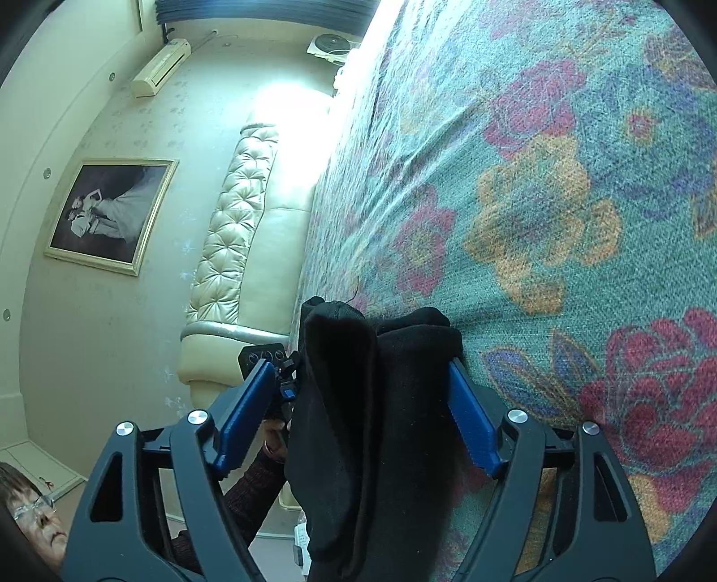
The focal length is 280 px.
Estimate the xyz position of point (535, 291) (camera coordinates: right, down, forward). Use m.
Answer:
(0.068, 0.000, 0.091)

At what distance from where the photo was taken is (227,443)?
0.07 meters

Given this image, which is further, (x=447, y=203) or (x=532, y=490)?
(x=447, y=203)

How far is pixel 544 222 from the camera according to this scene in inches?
3.42

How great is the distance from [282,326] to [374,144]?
1035mm

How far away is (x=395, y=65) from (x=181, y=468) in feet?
1.41

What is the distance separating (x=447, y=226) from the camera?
0.505 ft

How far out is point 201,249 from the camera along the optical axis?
149.9cm

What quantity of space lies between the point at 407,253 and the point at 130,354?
6.123 ft

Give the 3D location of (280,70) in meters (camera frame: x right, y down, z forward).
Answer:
(-0.697, -1.976, 1.802)

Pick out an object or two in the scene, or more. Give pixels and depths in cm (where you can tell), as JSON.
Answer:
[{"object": "pants", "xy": [381, 403]}, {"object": "bedspread", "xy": [560, 202], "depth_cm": 7.8}, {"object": "tufted cream headboard", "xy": [238, 224], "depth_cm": 134.6}]

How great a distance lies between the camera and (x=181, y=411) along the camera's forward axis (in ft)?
4.21

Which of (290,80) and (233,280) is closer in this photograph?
(233,280)

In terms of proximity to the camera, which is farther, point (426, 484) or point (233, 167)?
point (233, 167)

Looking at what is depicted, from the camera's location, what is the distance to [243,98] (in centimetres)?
170.3

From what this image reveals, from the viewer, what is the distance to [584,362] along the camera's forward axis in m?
0.06

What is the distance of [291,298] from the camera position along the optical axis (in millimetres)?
1258

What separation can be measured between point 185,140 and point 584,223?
233.0cm
